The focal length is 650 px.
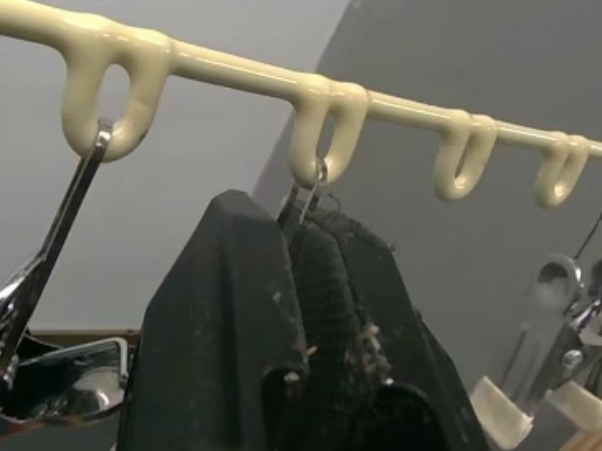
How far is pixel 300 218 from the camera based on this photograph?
0.09 m

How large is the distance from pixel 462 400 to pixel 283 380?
0.064ft

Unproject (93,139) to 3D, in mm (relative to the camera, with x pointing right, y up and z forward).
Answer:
(-33, 14, 101)

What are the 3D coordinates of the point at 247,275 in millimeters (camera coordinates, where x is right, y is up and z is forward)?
(-6, -5, 72)

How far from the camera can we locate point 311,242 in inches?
3.40

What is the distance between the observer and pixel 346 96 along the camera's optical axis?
113 millimetres

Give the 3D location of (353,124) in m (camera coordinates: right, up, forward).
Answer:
(0.009, 0.018, 0.115)

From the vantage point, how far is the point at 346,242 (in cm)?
8.5

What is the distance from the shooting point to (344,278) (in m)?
0.08

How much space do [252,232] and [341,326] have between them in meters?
0.02

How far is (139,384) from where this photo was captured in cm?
6.7

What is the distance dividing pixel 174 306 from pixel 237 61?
1.94 inches

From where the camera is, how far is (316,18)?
0.90 metres

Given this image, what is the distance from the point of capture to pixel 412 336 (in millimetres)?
72

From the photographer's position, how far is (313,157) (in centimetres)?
11.2
